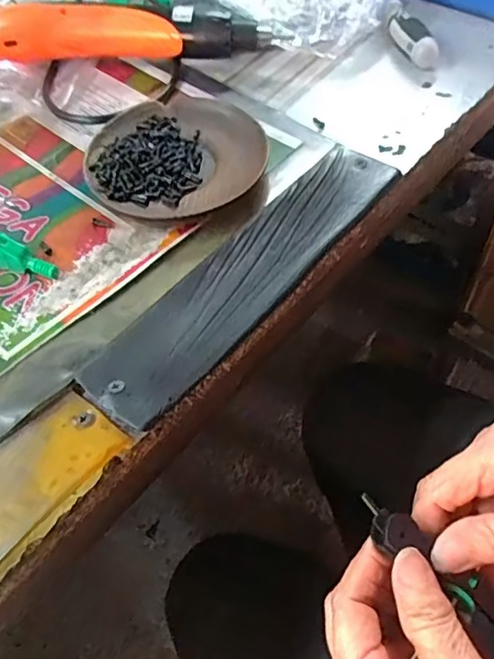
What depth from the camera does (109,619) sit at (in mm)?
790

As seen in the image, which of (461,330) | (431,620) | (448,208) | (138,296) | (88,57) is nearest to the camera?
(431,620)

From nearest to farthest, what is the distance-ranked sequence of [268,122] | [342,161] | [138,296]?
[138,296] → [342,161] → [268,122]

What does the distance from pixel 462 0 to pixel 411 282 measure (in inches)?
23.66

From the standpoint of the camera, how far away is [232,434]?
0.932m

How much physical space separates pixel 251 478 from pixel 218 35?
689mm

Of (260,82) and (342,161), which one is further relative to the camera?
(260,82)

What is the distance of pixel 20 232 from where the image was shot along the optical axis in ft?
1.126

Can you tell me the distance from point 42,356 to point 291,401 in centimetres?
73.2

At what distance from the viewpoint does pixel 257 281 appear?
298 millimetres

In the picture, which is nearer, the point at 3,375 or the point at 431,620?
the point at 431,620

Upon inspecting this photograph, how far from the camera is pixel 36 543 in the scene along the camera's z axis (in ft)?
0.757

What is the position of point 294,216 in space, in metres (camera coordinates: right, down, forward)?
(0.028, -0.067, 0.323)

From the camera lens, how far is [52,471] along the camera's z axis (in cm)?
24.7

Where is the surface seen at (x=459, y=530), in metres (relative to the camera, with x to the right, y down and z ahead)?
(0.095, 0.090, 0.230)

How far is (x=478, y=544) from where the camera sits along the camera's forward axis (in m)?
0.225

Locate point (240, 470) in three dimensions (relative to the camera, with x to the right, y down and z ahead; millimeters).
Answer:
(-11, 245, 913)

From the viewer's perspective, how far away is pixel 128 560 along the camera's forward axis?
83.1 cm

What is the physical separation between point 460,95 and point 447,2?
128mm

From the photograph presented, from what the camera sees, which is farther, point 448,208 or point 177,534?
point 448,208

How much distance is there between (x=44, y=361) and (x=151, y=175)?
5.48 inches

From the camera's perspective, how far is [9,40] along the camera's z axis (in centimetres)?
42.9

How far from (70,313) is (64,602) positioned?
0.669 meters
